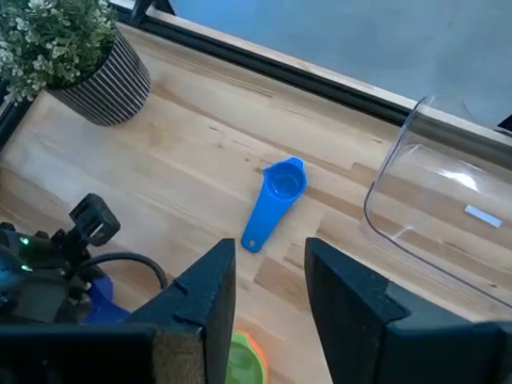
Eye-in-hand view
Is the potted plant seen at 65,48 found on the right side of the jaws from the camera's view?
No
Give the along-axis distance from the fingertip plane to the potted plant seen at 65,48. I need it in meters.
Around 0.309 meters
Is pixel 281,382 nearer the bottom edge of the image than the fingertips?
Yes
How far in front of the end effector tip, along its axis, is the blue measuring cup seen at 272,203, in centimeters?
Around 32.2 centimeters
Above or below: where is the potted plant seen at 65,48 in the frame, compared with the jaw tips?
Above
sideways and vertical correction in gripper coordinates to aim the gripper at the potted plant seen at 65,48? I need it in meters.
Left by 0.202 meters, up by 0.072 meters
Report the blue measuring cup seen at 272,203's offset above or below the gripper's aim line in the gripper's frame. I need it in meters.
Down by 0.115 meters
